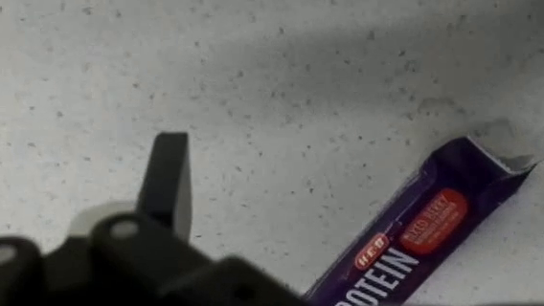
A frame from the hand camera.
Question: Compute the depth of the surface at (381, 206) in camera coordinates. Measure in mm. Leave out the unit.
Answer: 335

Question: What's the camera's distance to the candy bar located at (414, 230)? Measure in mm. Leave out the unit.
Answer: 322

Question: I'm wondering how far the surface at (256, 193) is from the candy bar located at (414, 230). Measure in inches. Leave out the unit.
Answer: 2.9

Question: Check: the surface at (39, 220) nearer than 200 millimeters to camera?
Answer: no

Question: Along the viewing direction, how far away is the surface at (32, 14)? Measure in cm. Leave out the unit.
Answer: 26.7

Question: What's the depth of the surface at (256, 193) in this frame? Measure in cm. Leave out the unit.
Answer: 32.6

